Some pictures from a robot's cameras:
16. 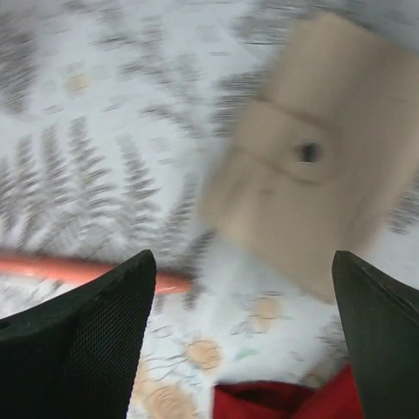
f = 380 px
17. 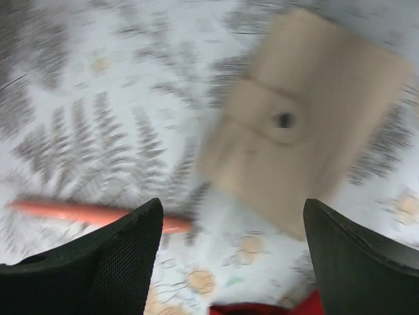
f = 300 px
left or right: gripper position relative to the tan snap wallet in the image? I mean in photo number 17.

left

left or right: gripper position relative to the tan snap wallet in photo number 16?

left

